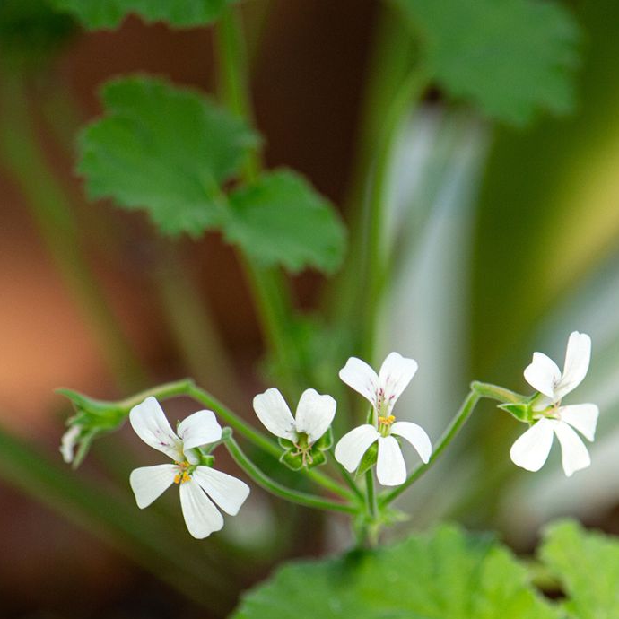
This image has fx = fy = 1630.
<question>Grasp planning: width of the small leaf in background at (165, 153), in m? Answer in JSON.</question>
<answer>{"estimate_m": 0.019}</answer>
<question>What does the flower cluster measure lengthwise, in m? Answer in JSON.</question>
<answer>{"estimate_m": 0.057}</answer>
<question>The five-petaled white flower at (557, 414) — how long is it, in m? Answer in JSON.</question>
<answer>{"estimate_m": 0.016}</answer>
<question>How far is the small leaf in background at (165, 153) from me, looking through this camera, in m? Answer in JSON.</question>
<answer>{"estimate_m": 0.214}</answer>
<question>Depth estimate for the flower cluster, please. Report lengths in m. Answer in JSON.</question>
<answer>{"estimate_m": 0.176}</answer>
